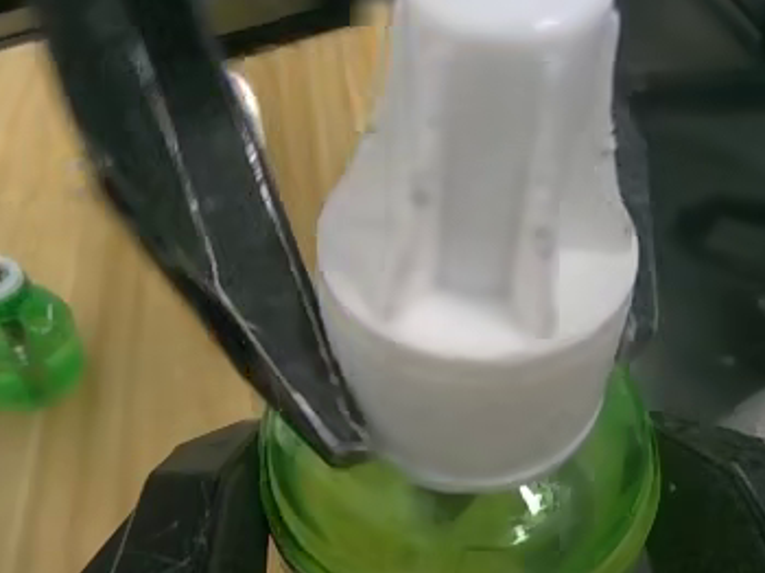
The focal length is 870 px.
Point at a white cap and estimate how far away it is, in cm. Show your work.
Pixel: (475, 232)
Edge pixels: (326, 208), (621, 208)
Size in the image = 621 - 326 = 295 px
Actual size: about 2.1 cm
Distance = focal length * actual size / size in the image = 870 * 2.1 / 295 = 6.2 cm
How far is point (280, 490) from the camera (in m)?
0.080
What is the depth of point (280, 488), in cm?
8.0
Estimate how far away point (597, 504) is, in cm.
7.7
